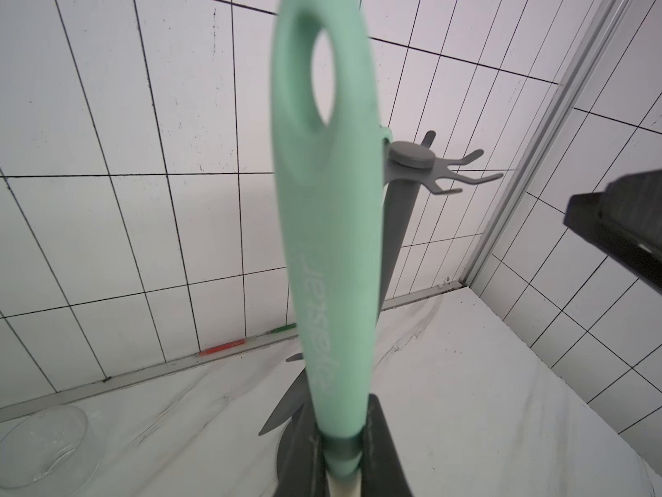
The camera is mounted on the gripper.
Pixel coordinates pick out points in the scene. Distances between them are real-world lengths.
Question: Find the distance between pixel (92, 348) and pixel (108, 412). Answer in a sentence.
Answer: Measured point to point, pixel (92, 348) and pixel (108, 412) are 10.1 cm apart.

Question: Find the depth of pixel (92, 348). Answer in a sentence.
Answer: The depth at pixel (92, 348) is 43.5 cm.

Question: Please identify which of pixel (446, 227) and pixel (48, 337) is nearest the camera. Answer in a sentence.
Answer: Comparing pixel (446, 227) and pixel (48, 337), the smaller distance from the camera belongs to pixel (48, 337).

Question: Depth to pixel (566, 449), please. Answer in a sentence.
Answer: The camera sees pixel (566, 449) at a depth of 43.6 cm.

